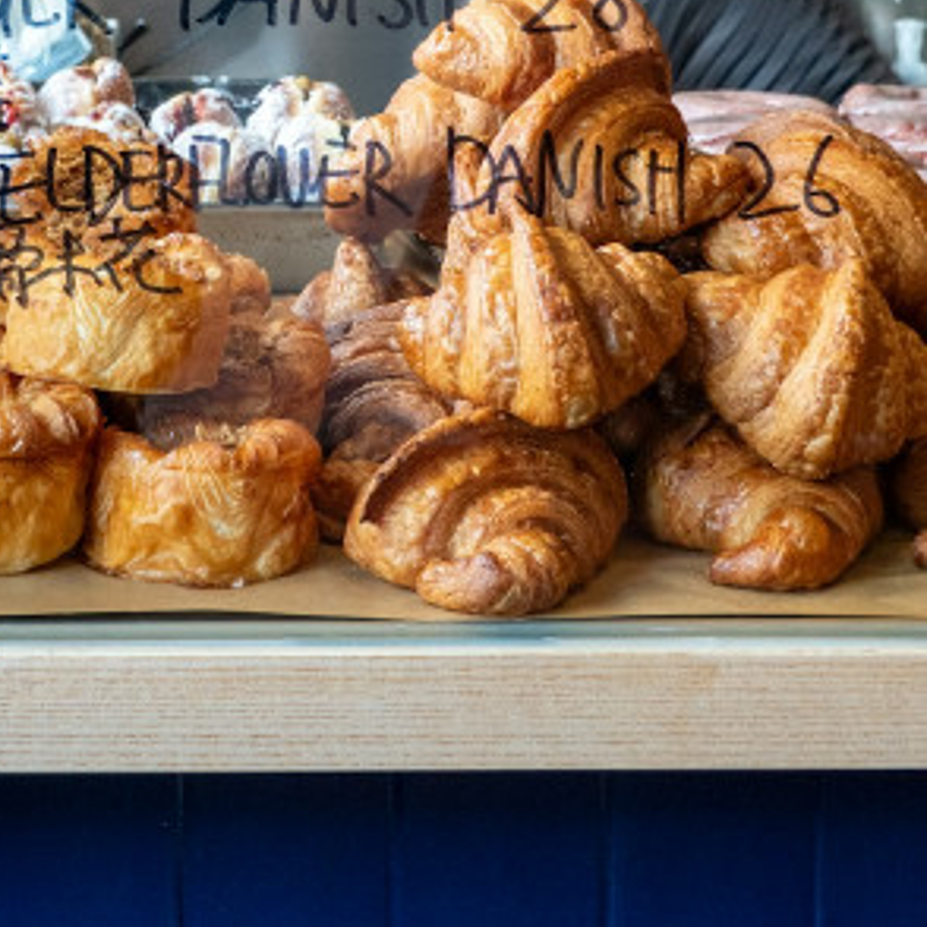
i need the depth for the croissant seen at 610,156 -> Approximately 1.47 m
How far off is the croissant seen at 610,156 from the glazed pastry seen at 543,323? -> Approximately 0.09 m
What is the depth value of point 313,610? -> Approximately 1.42 m
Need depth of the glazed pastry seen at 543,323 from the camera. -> Approximately 1.41 m
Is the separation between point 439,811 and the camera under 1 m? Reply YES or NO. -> NO
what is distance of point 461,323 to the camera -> Approximately 1.43 m
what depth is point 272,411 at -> Approximately 1.46 m
